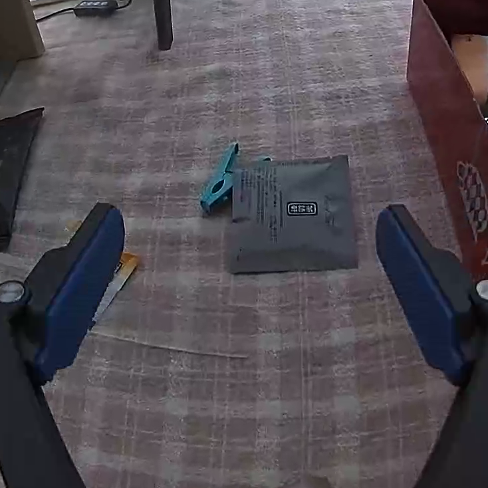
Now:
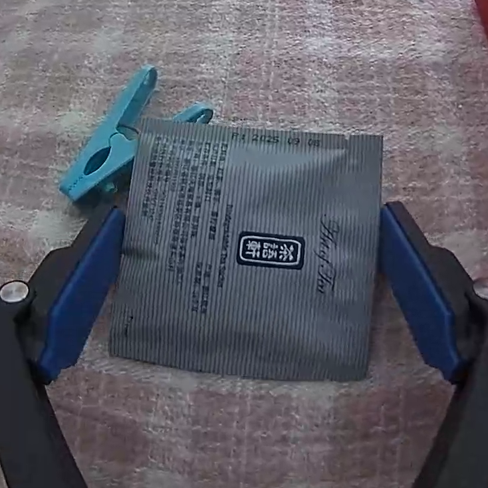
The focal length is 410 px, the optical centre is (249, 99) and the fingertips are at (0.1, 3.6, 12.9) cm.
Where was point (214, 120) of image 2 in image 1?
[270, 161]
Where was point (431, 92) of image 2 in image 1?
[381, 136]
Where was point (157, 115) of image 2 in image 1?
[241, 162]
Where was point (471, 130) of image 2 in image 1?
[405, 152]
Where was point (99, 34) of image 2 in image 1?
[199, 131]
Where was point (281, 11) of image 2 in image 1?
[297, 108]
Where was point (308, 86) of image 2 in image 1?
[316, 143]
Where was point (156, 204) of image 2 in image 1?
[247, 195]
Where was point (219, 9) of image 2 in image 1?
[264, 111]
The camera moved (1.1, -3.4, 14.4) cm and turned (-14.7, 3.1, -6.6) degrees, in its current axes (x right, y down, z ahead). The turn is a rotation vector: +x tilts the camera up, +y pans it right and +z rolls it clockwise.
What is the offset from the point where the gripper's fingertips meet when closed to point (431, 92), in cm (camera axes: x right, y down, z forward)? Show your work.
Same point in image 1: (381, 136)
Lens distortion: noticeable, but triangulation still works here
With the camera's turn undone = (381, 136) rotated by (14.7, -3.1, 6.6) degrees = (358, 44)
Disparity in x = 358 - 431 = -73 px
Pixels from centre = 358 - 249 = 109 px
Depth = (focal length * move right - pixels from centre * move ahead) / disparity = (410 * 1.1 - 109 * 14.4) / (-73) = (451 - 1569.6) / (-73) = -1118.6 / (-73) = 15.3 cm
Right of the camera ~ 7.3 cm
Down from the camera ~ -0.3 cm
Offset = (right, down, depth) - fingertips = (7.3, -0.3, 15.3) - (0.1, 3.6, 12.9) = (7.2, -3.9, 2.4) cm
Between the fingers? no
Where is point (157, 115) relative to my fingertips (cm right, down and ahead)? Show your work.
Same point in image 1: (241, 162)
Lens distortion: small
With the camera's turn undone = (241, 162) rotated by (14.7, -3.1, 6.6) degrees = (218, 54)
Disparity in x = 218 - 157 = 61 px
Pixels from centre = 218 - 249 = -31 px
Depth = (focal length * move right - pixels from centre * move ahead) / disparity = (410 * 1.1 - (-31) * 14.4) / 61 = (451 - (-446.4)) / 61 = 897.4 / 61 = 14.7 cm
Right of the camera = (x - centre x) * depth / focal length = (157 - 249) * 14.7 / 410 = -3.3 cm
Down from the camera = (y - centre y) * depth / focal length = (115 - 99) * 14.7 / 410 = 0.6 cm
Offset = (right, down, depth) - fingertips = (-3.3, 0.6, 14.7) - (0.1, 3.6, 12.9) = (-3.4, -3.0, 1.8) cm
Between the fingers? no
